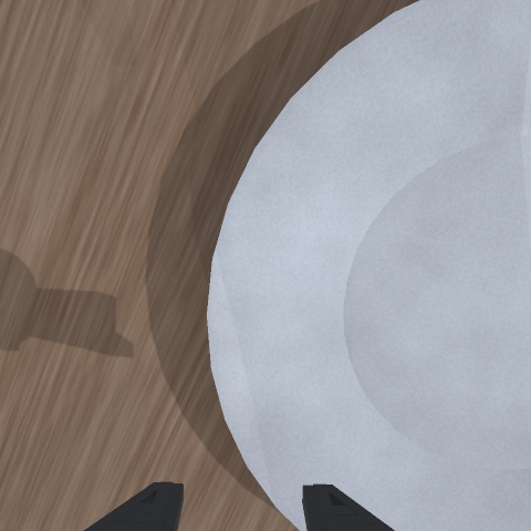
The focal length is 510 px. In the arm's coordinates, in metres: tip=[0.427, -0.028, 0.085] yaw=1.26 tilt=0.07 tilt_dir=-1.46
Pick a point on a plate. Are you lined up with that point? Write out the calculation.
Plate: at (487, 272)
Spot straight below the gripper: (252, 416)
Gap right in the image ≈ 0.067 m
Gap up in the image ≈ 0.041 m
Image right, in the arm's axes = (cos(yaw), sin(yaw)) = (cos(1.26), sin(1.26)) = (0.306, 0.952)
Image up, in the arm's axes = (-sin(yaw), cos(yaw)) = (-0.952, 0.306)
Move = gap right × image right + gap up × image up = 0.067 × (0.306, 0.952) + 0.041 × (-0.952, 0.306) = (-0.019, 0.076) m
New position = tip + move = (0.427, -0.028) + (-0.019, 0.076) = (0.408, 0.048) m
Length of the move = √((-0.019)² + 0.076²) = 0.078 m
Lined up (within 0.02 m)? 0.078 ≥ 0.02, so no
